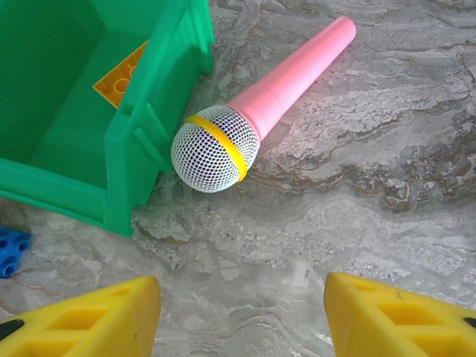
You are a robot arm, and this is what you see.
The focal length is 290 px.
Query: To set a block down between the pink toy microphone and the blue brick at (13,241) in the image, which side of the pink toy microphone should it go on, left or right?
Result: Left.
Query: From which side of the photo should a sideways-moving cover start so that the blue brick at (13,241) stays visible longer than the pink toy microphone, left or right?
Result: Right.
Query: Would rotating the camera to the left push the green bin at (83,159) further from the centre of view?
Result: No.
